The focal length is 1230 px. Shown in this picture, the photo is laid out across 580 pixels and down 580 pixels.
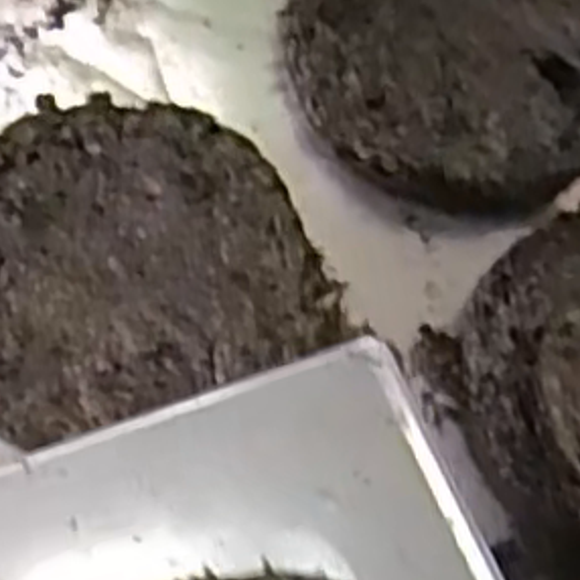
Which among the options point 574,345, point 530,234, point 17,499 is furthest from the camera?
point 530,234

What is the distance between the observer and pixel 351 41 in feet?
2.22

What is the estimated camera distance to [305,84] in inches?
26.58

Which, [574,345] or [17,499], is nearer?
[17,499]

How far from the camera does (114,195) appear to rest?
0.63m

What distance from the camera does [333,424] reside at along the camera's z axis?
414 mm

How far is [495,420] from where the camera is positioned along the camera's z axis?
61.1 cm

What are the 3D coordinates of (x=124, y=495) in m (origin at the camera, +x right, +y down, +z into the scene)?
(-0.054, 0.067, 0.395)

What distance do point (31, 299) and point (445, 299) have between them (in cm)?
21.5

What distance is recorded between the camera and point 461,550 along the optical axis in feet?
1.31

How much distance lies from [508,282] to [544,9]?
0.17 metres

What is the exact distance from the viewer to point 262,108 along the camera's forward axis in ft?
2.31

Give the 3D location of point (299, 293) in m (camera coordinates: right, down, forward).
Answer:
(0.004, 0.002, 0.633)

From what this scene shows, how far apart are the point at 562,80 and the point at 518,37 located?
0.03m

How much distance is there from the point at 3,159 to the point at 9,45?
8.5 centimetres

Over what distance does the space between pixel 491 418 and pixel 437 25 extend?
0.730ft

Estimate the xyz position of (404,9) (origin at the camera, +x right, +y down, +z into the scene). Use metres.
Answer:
(0.062, -0.155, 0.692)

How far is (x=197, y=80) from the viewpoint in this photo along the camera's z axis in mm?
705

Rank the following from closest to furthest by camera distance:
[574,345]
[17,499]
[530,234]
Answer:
[17,499]
[574,345]
[530,234]

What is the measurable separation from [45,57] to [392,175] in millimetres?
205

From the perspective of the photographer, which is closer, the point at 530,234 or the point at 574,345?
the point at 574,345

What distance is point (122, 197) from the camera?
0.63 meters
